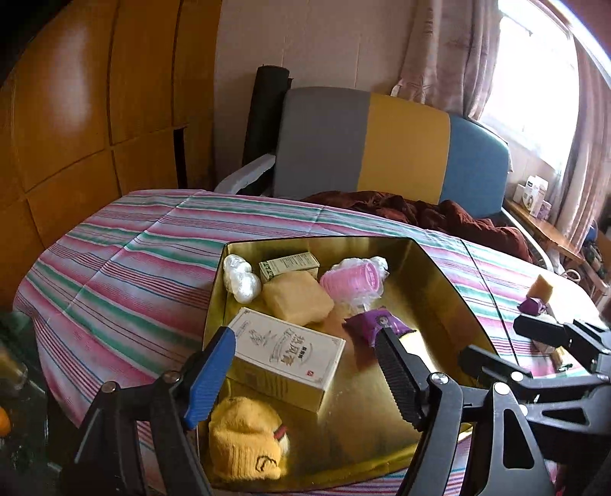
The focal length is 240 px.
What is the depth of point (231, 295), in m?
0.278
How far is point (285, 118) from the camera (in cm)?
88.9
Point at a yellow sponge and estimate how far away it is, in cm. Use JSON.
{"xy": [298, 301], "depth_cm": 24.5}
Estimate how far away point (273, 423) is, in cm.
14.1
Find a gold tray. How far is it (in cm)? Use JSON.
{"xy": [432, 305], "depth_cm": 28.6}
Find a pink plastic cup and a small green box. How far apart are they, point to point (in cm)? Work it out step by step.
Pink plastic cup: at (351, 282), depth ~ 25.0 cm
Small green box: at (288, 265), depth ~ 29.5 cm
Offset in the image plane ~ 7.3 cm
Depth offset = 29.5 - 25.0 = 4.5 cm
Straight-line distance = sqrt(offset in the image plane**2 + depth offset**2) = sqrt(7.3**2 + 4.5**2) = 8.6 cm
